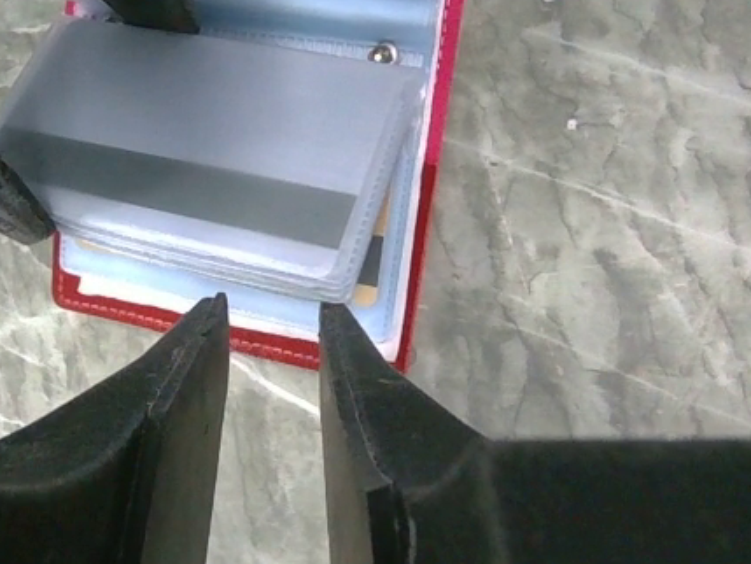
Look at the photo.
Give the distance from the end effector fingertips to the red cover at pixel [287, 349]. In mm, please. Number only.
48
